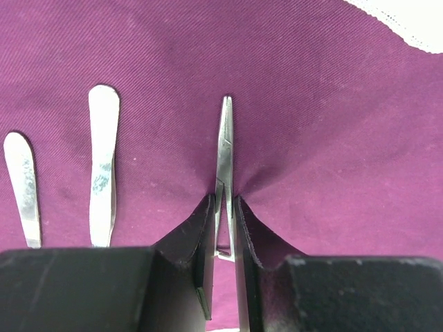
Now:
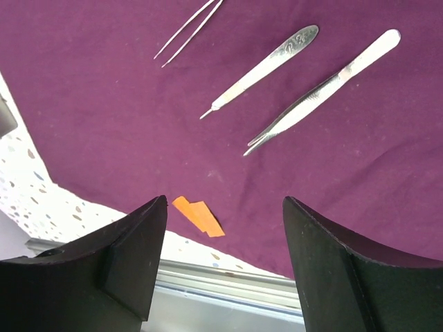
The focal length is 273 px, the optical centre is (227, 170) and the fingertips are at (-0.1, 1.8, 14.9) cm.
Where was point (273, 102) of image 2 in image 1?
[78, 215]
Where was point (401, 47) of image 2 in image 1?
[129, 98]
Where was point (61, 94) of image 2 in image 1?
out of view
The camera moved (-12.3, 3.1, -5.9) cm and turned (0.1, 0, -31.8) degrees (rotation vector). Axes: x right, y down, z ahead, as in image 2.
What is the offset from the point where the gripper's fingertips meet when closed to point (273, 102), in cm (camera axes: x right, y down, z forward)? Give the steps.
In image 1: (78, 215)
Lens distortion: small
Corrected for the turn = (78, 215) rotated by (-0.1, 0, 31.8) degrees = (77, 130)
Parallax in x = 77 - 273 = -196 px
Pixels from centre = 77 - 227 = -150 px
Depth = (focal length * move right - pixels from centre * move ahead) / parallax = (273 * (-12.3) - (-150) * (-5.9)) / (-196) = (-3357.9 - 885) / (-196) = -4242.9 / (-196) = 21.6 cm
Right of the camera = (x - centre x) * depth / focal length = (273 - 227) * 21.6 / 273 = 3.6 cm
Down from the camera = (y - centre y) * depth / focal length = (102 - 170) * 21.6 / 273 = -5.4 cm
Offset = (right, down, depth) - fingertips = (3.6, -5.4, 21.6) - (-0.1, 1.8, 14.9) = (3.7, -7.2, 6.7) cm
Between the fingers? no
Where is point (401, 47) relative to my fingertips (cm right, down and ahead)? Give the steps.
In image 1: (129, 98)
Lens distortion: small
Corrected for the turn = (129, 98) rotated by (-0.1, 0, 31.8) degrees = (182, 58)
Parallax in x = 182 - 401 = -219 px
Pixels from centre = 182 - 227 = -45 px
Depth = (focal length * move right - pixels from centre * move ahead) / parallax = (273 * (-12.3) - (-45) * (-5.9)) / (-219) = (-3357.9 - 265.5) / (-219) = -3623.4 / (-219) = 16.5 cm
Right of the camera: about 10.7 cm
Down from the camera: about -7.6 cm
Offset = (right, down, depth) - fingertips = (10.7, -7.6, 16.5) - (-0.1, 1.8, 14.9) = (10.8, -9.4, 1.6) cm
Between the fingers? no
